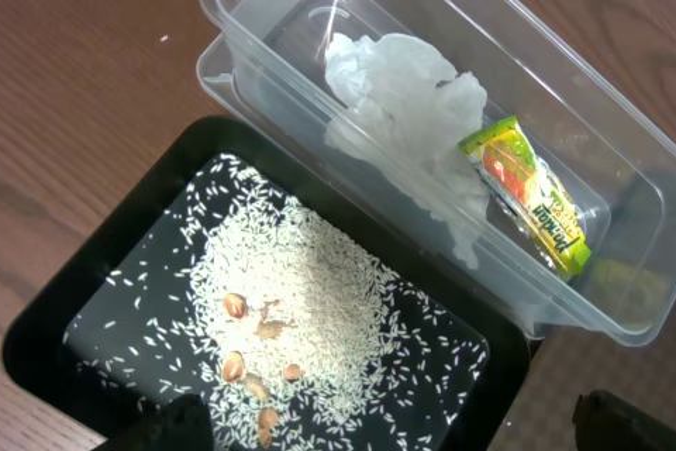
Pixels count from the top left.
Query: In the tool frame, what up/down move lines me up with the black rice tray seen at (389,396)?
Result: 16.0 centimetres down
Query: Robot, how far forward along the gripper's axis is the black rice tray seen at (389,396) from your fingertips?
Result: approximately 17.6 centimetres
